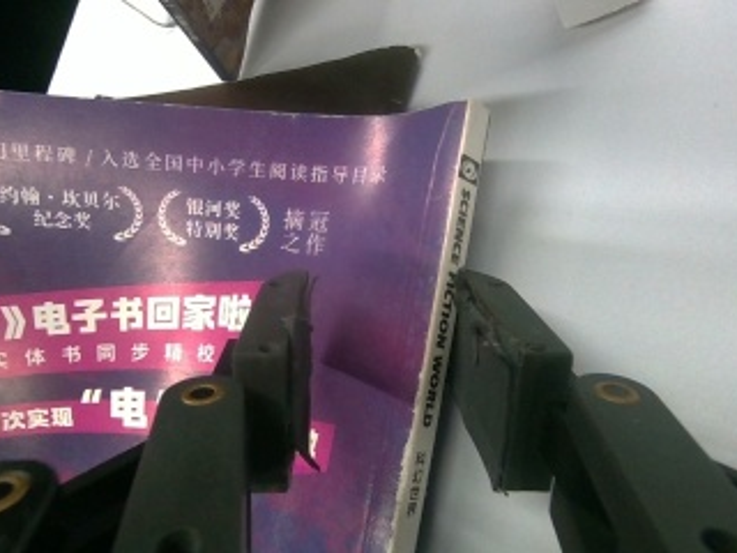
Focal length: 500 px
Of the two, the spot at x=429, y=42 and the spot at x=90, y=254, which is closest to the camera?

The spot at x=90, y=254

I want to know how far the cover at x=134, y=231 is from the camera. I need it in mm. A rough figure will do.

120 millimetres

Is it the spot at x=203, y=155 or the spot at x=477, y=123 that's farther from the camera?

The spot at x=203, y=155

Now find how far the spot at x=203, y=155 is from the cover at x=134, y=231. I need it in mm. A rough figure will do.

25 millimetres

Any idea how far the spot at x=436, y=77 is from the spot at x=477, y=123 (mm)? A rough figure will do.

46 millimetres

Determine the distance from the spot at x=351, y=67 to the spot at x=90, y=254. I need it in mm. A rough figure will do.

90 millimetres

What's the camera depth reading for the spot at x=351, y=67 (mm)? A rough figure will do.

149 millimetres

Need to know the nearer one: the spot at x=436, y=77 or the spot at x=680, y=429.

The spot at x=680, y=429

